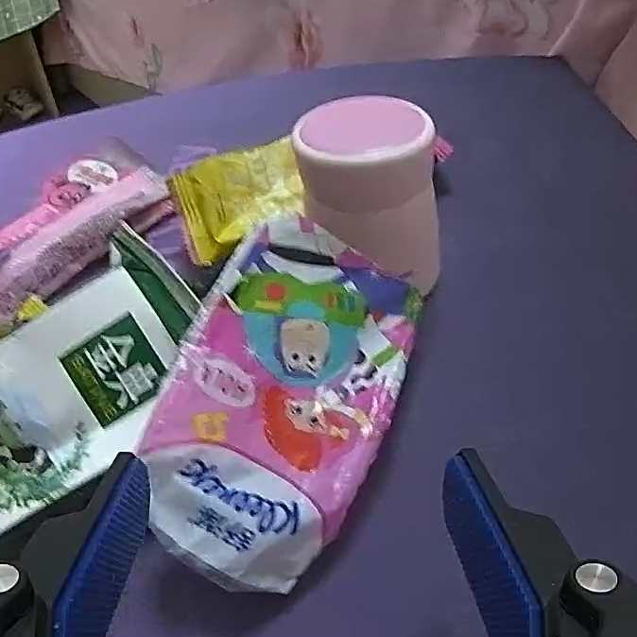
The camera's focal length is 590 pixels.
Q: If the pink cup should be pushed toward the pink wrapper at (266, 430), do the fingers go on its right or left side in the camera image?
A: right
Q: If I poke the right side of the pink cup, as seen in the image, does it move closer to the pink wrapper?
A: yes
